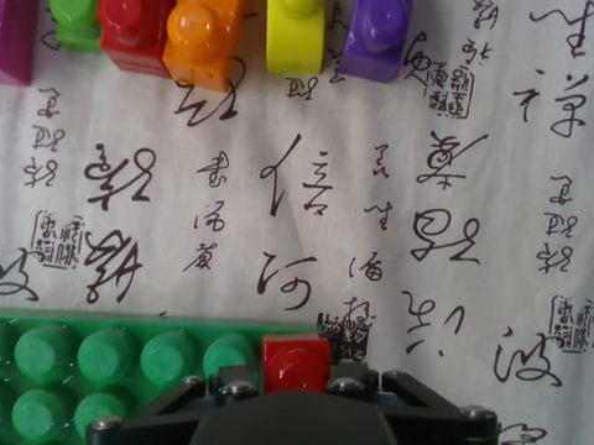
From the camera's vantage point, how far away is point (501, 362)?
0.33 m

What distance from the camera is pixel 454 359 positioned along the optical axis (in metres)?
0.33

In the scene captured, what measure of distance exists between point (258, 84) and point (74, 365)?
185 millimetres

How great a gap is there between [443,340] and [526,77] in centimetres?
16.4

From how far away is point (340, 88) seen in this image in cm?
33.1

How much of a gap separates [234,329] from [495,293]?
153 mm

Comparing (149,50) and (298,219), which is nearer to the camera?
(149,50)

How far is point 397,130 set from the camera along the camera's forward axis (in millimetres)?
331

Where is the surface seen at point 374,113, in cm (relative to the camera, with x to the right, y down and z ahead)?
(4.6, -6.5, 33.1)

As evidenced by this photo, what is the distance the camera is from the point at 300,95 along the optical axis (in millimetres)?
330

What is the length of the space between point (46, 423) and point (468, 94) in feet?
0.96

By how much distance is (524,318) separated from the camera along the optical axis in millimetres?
328

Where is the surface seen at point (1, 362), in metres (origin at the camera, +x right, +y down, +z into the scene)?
(-0.151, 0.072, 0.289)

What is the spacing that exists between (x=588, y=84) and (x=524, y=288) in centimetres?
12.8

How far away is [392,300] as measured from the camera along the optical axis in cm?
32.6

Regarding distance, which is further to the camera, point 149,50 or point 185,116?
point 185,116

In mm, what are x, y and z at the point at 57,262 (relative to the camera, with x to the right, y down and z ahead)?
(-136, 23, 321)

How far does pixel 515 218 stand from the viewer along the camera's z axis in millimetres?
331

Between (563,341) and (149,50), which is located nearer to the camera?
(149,50)

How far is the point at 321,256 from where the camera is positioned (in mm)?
326
